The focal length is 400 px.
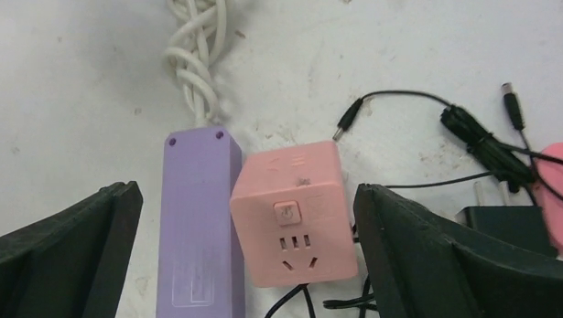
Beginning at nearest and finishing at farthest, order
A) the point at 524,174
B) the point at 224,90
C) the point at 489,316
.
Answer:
the point at 489,316
the point at 524,174
the point at 224,90

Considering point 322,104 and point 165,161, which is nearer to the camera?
point 165,161

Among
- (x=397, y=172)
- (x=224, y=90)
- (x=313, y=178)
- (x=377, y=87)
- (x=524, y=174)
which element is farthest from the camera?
(x=224, y=90)

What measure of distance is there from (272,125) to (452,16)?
6.21 inches

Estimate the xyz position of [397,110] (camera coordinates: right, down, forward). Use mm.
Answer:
(82, -35, 287)

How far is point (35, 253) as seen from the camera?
0.258 feet

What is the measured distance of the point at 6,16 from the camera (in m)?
0.408

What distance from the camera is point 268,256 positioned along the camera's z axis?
0.205 metres

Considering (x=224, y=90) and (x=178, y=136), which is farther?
(x=224, y=90)

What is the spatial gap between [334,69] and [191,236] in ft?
0.534

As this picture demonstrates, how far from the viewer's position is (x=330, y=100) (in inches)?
11.82

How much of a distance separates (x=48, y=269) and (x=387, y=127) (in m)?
0.242

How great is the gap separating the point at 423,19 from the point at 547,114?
0.108 m

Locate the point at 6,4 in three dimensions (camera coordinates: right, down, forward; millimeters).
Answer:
(-309, -174, 415)

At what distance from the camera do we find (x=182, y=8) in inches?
12.17

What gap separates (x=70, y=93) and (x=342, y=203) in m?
0.292

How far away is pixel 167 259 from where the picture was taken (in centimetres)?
25.6

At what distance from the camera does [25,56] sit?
1.256 feet

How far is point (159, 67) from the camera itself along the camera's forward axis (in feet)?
1.126

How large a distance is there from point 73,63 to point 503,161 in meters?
0.366

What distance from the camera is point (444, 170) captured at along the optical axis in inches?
10.56

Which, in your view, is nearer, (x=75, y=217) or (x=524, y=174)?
(x=75, y=217)

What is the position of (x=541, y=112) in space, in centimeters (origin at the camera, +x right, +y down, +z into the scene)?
(16.8, -3.0, 26.7)
